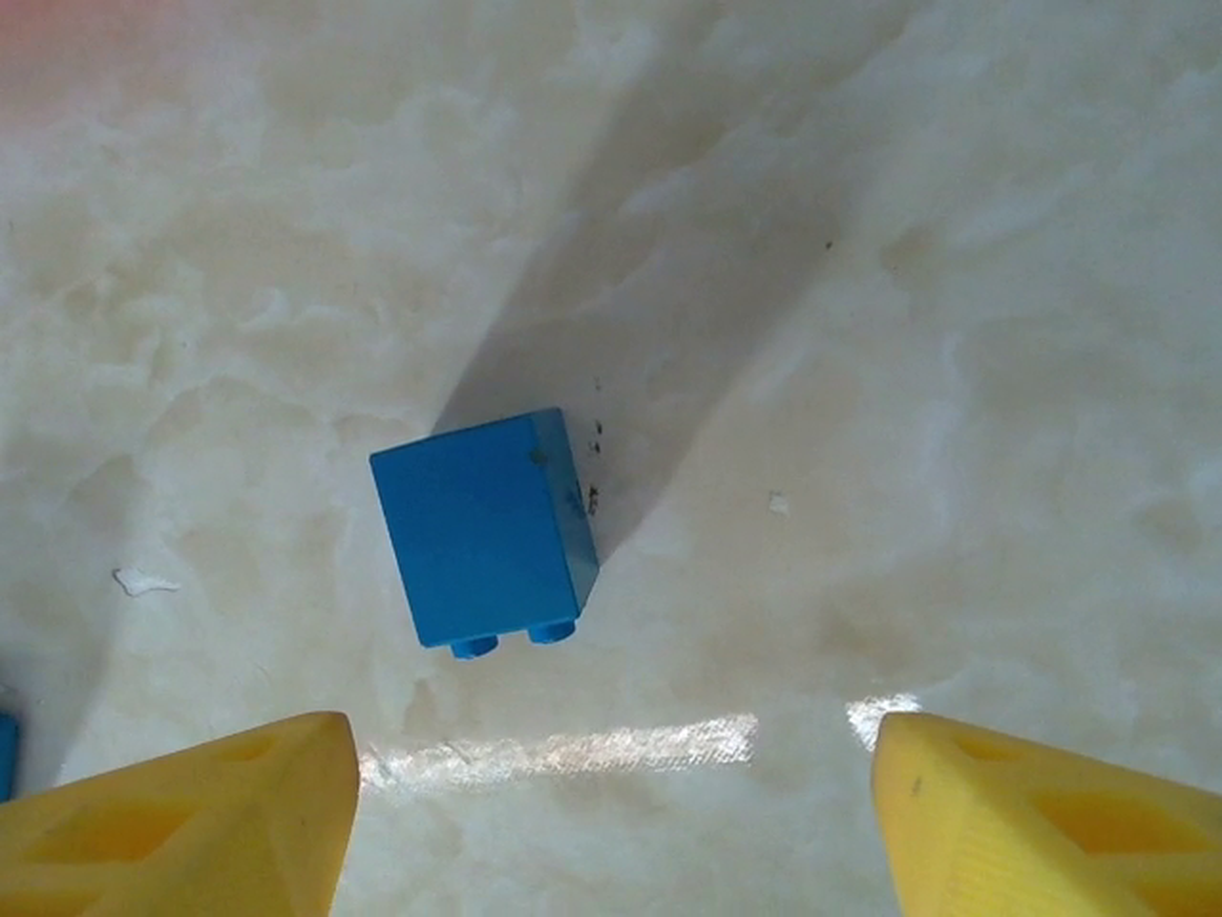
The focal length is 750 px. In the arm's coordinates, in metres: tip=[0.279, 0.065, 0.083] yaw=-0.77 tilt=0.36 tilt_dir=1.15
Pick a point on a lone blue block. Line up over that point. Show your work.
Lone blue block: at (487, 532)
Going straight down, the gripper lands at: (656, 587)
Error right in the picture ~ -0.029 m
Error up in the picture ~ 0.017 m
Picture right, in the arm's axes = (cos(yaw), sin(yaw)) = (cos(-0.77), sin(-0.77)) = (0.718, -0.696)
Picture up, in the arm's axes = (-sin(yaw), cos(yaw)) = (0.696, 0.718)
Move = error right * picture right + error up * picture up = -0.029 * (0.718, -0.696) + 0.017 * (0.696, 0.718) = (-0.009, 0.032) m
New position = tip + move = (0.279, 0.065) + (-0.009, 0.032) = (0.270, 0.097) m
Length of the move = sqrt((-0.009)**2 + 0.032**2) = 0.033 m
Lined up before the move (within 0.02 m)? 0.033 >= 0.02, so no
